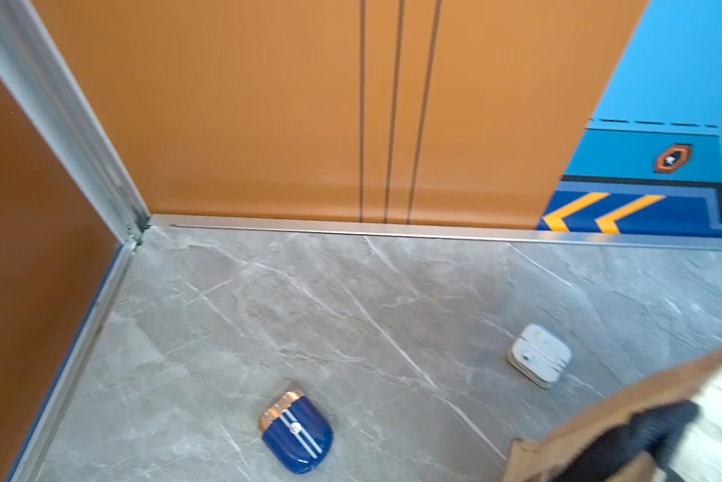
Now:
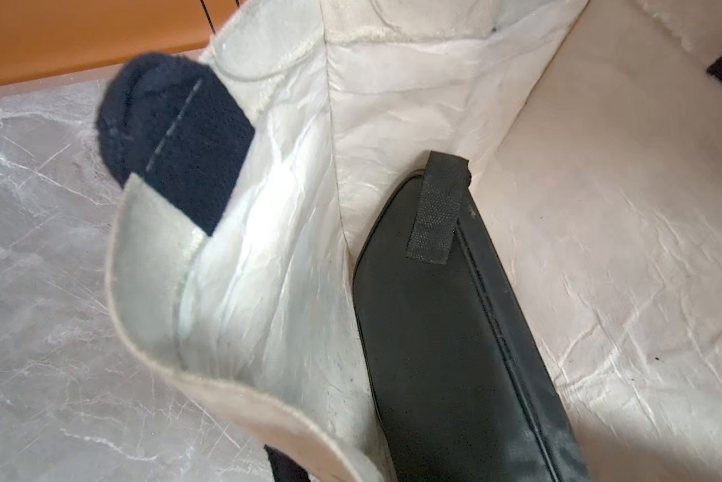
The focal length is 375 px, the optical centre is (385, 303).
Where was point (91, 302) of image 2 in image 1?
[216, 424]
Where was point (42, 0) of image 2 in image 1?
[249, 174]
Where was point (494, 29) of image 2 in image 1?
hidden
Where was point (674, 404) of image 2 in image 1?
out of view
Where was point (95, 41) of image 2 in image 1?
[272, 202]
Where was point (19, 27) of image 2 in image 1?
[225, 185]
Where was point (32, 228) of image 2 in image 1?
[187, 342]
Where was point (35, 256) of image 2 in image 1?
[183, 368]
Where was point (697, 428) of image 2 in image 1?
out of view
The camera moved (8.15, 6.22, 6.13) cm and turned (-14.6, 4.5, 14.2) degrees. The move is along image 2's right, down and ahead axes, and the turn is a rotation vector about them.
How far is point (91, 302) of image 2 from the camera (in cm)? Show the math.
Same point in image 1: (216, 424)
Lens distortion: small, but non-square pixels can throw off triangulation
Estimated depth ≈ 34.3 cm
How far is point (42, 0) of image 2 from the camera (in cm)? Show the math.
Same point in image 1: (249, 174)
Lens distortion: small, but non-square pixels can throw off triangulation
Estimated depth ≈ 39.4 cm
